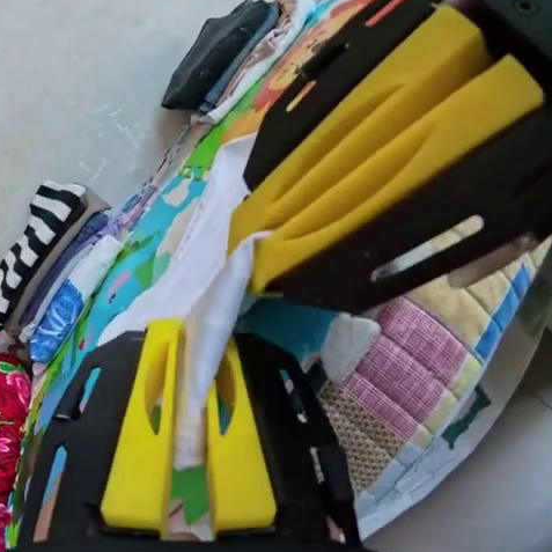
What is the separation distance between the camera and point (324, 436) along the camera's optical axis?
0.256 feet

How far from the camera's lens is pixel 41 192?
0.90 metres

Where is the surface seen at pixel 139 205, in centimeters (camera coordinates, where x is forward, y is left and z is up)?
(102.1, 44.9, 24.8)

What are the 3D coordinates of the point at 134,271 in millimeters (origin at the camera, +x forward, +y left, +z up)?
(630, 290, 14)

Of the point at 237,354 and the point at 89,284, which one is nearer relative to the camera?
the point at 237,354

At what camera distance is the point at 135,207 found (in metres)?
1.04

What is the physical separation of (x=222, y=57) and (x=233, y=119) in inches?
7.34

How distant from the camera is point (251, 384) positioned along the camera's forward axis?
0.09 m

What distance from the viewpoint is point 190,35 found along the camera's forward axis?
102.5cm

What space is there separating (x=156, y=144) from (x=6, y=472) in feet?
3.71

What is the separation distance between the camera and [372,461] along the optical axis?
224 mm

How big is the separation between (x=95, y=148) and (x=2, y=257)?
52.6 centimetres

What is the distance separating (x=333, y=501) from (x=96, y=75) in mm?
1284

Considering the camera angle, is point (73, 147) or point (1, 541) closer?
point (1, 541)

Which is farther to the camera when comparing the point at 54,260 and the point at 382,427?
the point at 54,260

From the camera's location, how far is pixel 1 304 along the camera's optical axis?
0.63 metres

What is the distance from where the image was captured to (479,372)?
236 millimetres

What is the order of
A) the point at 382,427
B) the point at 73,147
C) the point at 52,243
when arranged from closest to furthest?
the point at 382,427
the point at 52,243
the point at 73,147

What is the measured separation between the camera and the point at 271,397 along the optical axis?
3.39 inches

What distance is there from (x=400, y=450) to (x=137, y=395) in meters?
0.23

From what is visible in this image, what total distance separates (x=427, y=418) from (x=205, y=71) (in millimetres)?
860

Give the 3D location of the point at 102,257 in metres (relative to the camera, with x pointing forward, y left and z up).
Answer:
(0.755, 0.440, 0.056)

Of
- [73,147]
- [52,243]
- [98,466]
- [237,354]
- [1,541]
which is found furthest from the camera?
[73,147]
